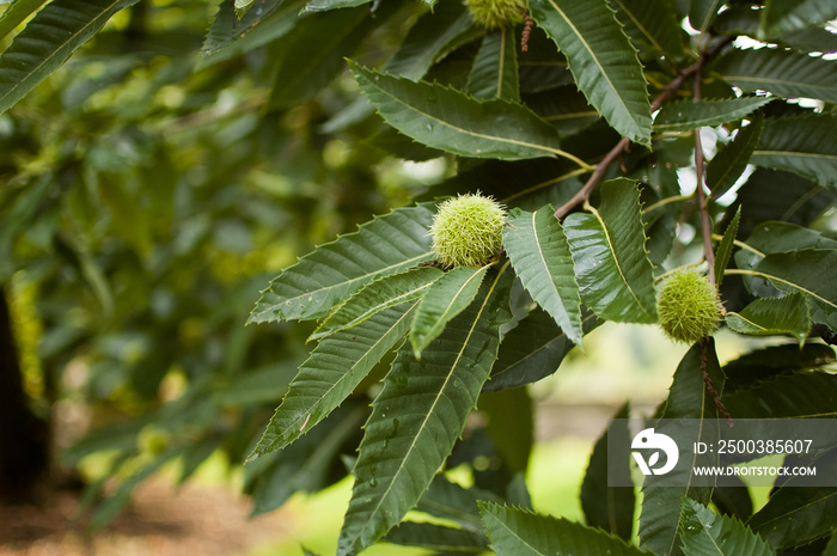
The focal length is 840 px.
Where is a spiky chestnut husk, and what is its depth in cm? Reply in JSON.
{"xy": [468, 231], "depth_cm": 51.1}
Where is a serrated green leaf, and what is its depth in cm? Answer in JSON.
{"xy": [457, 120], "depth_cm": 57.1}
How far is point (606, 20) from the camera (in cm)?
54.6
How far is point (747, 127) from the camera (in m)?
0.543
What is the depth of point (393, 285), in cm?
48.8
